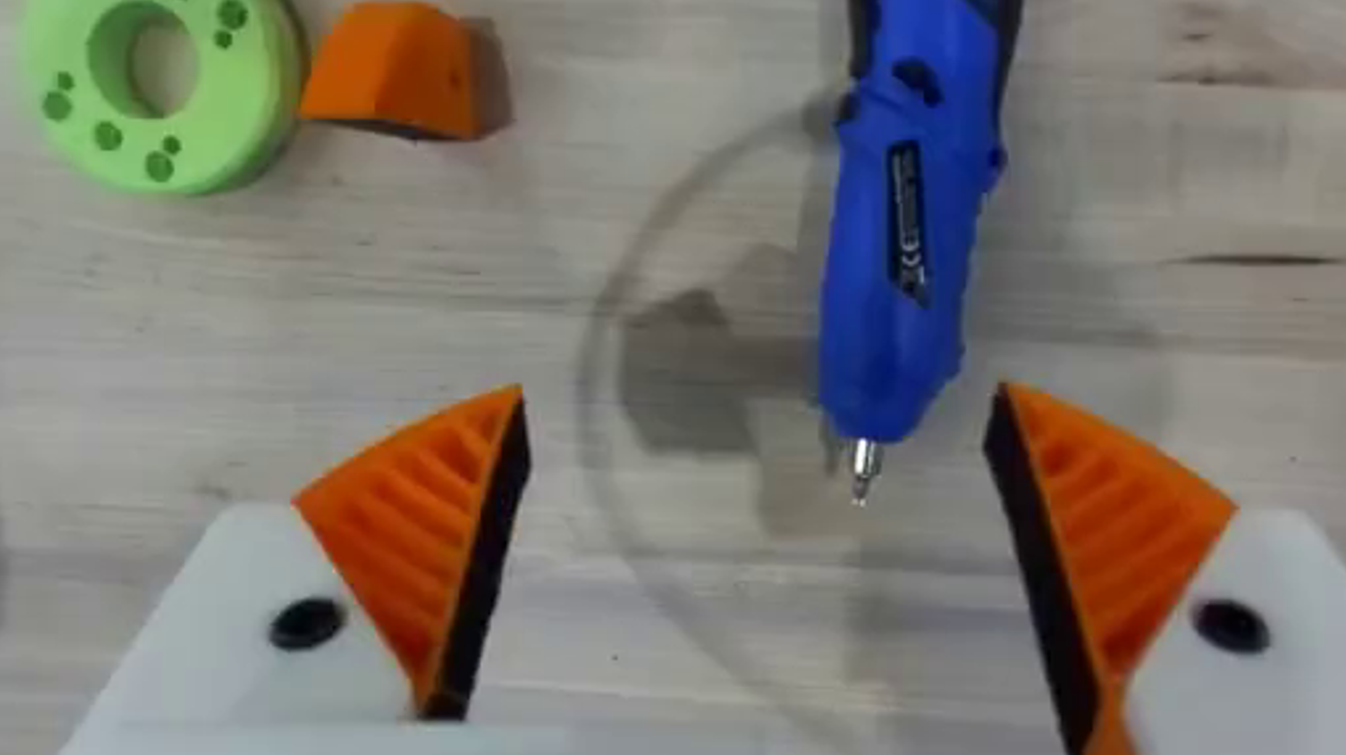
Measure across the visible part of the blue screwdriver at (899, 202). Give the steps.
Real size ≈ 4.3 cm
Endpoints: (837, 197), (977, 209)
Size in the image = √((977 − 837)² + (209 − 197)²) = 141 px
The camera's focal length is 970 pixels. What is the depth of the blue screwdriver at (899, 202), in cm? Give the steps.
Distance = focal length × real size ÷ size in the image = 970 × 4.3 ÷ 141 = 29.6 cm
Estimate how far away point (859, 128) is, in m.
0.297
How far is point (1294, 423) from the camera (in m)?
0.345
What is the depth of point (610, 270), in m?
0.344
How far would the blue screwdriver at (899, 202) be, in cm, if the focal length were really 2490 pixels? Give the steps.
Distance = focal length × real size ÷ size in the image = 2490 × 4.3 ÷ 141 = 75.9 cm
